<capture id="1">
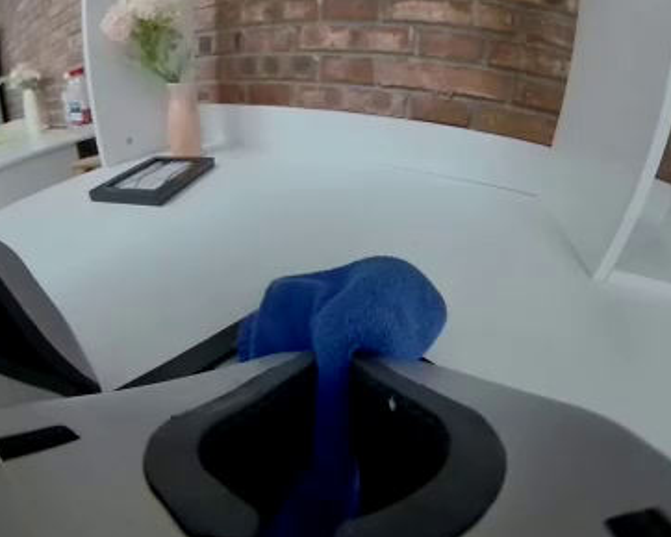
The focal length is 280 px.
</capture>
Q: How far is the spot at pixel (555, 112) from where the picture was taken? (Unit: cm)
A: About 36.3 cm
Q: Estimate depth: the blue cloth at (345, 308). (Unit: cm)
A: About 11.3 cm
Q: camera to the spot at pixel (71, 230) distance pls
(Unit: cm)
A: About 22.5 cm
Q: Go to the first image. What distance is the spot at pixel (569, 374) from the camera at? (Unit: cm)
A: About 14.4 cm
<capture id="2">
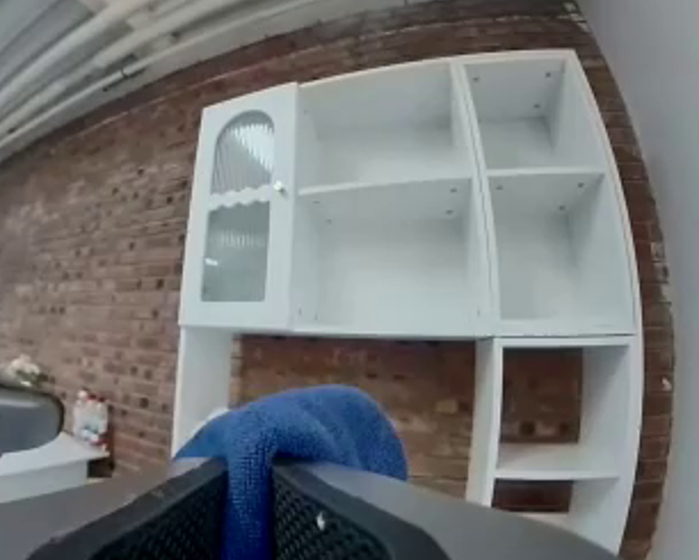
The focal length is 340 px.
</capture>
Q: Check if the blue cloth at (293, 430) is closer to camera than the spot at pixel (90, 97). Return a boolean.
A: True
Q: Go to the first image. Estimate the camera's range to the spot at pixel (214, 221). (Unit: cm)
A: About 26.0 cm
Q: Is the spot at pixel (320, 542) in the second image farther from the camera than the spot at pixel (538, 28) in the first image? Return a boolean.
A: False
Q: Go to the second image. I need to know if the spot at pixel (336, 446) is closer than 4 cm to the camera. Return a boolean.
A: False
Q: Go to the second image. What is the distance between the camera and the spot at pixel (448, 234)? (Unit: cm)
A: About 93.6 cm
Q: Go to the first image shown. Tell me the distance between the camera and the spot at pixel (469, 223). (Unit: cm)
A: About 29.3 cm
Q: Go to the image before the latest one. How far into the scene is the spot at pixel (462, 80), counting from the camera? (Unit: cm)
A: About 38.9 cm
